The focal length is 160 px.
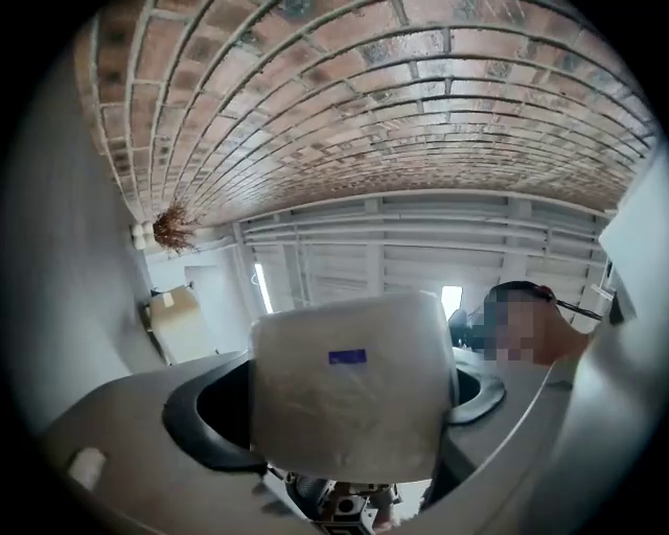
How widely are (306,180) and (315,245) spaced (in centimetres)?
180.4

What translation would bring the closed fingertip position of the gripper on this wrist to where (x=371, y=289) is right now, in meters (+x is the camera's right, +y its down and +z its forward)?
(0.478, 0.245, 2.019)

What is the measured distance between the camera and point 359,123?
1.065ft

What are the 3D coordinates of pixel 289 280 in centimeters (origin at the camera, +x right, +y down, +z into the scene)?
(-88.5, 22.8, 287.3)

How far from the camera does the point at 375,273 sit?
203.0 centimetres

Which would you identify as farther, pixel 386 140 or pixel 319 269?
pixel 319 269

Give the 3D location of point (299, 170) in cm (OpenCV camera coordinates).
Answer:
(-17.5, -46.4, 66.8)

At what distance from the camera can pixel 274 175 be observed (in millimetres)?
674

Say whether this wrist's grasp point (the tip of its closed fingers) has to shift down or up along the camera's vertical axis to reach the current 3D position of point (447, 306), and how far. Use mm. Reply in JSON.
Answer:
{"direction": "down", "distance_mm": 316}

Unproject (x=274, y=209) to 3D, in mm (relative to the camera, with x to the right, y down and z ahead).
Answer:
(-861, -822, 2034)

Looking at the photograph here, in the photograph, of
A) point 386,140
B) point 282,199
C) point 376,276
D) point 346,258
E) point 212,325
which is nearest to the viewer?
point 386,140

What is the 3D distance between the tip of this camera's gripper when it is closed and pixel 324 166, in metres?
0.752

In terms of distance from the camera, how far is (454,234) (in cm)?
149.6

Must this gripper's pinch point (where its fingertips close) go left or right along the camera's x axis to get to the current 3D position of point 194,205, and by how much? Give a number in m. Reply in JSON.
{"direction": "left", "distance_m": 1.052}

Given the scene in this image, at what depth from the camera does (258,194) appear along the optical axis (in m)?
1.034

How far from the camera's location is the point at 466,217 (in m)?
1.127

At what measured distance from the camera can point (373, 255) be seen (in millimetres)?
1968

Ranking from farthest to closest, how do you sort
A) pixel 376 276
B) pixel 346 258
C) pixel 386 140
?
1. pixel 346 258
2. pixel 376 276
3. pixel 386 140

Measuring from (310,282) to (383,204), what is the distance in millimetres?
1785

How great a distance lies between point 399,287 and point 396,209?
3.438 feet

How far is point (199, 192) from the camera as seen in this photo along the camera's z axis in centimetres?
66.3

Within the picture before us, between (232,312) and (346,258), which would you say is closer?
(346,258)

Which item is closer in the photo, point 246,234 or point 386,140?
point 386,140

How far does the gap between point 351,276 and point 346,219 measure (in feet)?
3.198

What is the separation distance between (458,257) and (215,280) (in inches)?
177.54

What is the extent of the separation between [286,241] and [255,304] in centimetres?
206.6

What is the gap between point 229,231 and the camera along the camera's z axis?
3.156 metres
